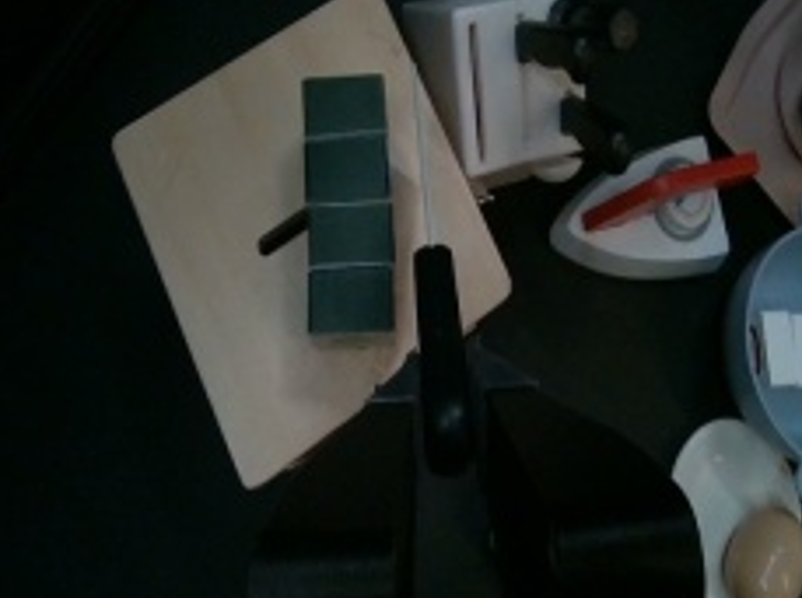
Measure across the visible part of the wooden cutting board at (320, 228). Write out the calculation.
Real size ≈ 14.4 cm
Edges: (169, 298), (456, 167)
Size in the image = √((456 - 169)² + (298 - 167)²) = 315 px
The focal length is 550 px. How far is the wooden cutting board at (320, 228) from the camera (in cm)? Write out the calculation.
Depth = focal length · real size / size in the image = 550 · 14.4 / 315 = 25.1 cm
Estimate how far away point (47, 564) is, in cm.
33.5
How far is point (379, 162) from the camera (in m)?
0.236
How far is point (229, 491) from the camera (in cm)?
34.9
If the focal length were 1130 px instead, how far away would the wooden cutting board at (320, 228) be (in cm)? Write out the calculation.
Depth = focal length · real size / size in the image = 1130 · 14.4 / 315 = 51.7 cm
